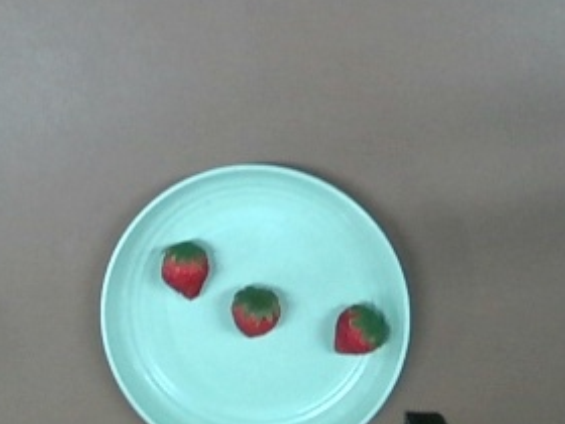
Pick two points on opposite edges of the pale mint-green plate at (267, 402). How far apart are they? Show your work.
Physical size ≈ 19.8 cm
Opposite edges: (101, 315), (408, 315)
Size in the image = 408 − 101 = 307 px
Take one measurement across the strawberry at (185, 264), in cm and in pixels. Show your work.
Physical size ≈ 3.4 cm
Opposite edges: (185, 243), (185, 295)
Size in the image = 295 − 243 = 52 px
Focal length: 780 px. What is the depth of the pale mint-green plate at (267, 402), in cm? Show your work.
Depth = focal length × physical size ÷ size in the image = 780 × 19.8 ÷ 307 = 50.3 cm
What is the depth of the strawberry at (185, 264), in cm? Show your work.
Depth = focal length × physical size ÷ size in the image = 780 × 3.4 ÷ 52 = 51.0 cm
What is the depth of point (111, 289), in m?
0.513
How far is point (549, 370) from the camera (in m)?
0.516
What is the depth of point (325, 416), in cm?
51.7
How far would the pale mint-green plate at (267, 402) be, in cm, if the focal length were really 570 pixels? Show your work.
Depth = focal length × physical size ÷ size in the image = 570 × 19.8 ÷ 307 = 36.8 cm
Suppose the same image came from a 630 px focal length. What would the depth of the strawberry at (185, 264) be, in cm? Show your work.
Depth = focal length × physical size ÷ size in the image = 630 × 3.4 ÷ 52 = 41.2 cm
